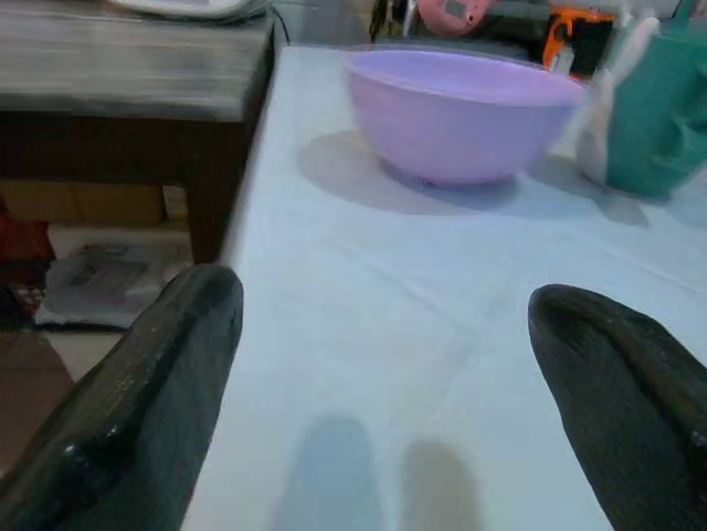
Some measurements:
Estimate the camera's range to point (130,283). [centimeters] Write numbers in words.
eighty-eight centimetres
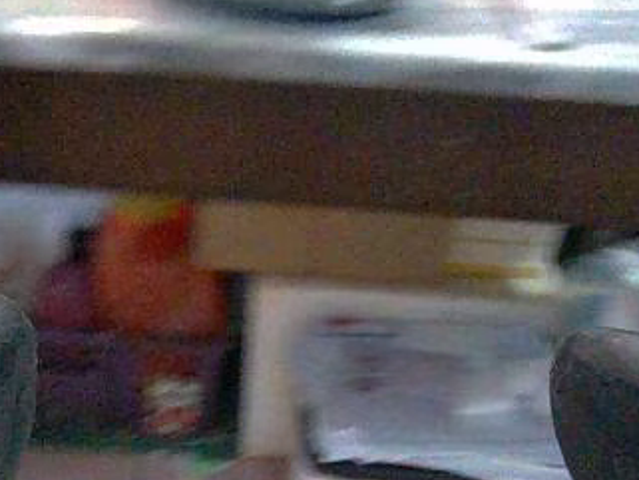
Estimate the camera's range to point (261,269). [centimeters] Write numbers in words.
ninety-seven centimetres
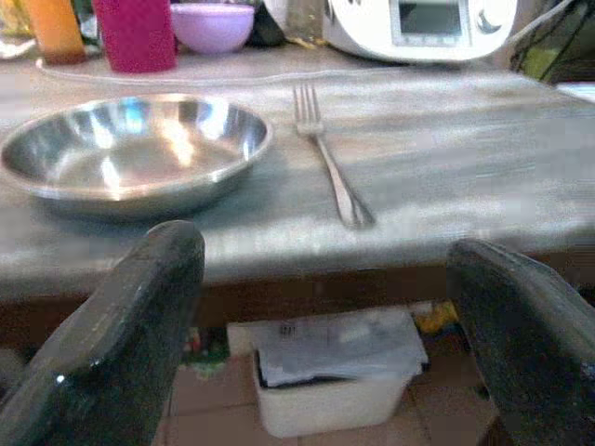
Estimate the camera's range to point (202,106). [centimeters] Write numbers in words.
twenty-nine centimetres
